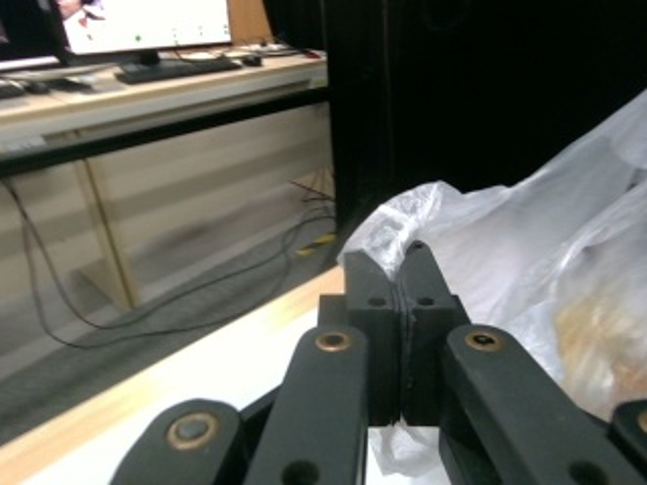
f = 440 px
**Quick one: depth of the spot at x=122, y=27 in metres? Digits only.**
1.57

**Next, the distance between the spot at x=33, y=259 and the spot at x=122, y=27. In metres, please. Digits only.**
0.86

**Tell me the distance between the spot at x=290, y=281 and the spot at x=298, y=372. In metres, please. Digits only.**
1.79

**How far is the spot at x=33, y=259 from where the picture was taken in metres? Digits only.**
1.33

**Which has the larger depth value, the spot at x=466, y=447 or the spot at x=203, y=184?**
spot at x=203, y=184

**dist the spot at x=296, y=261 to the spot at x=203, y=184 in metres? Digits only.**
0.53

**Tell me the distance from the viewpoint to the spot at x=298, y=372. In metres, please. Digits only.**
0.06

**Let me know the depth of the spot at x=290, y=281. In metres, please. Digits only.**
1.85

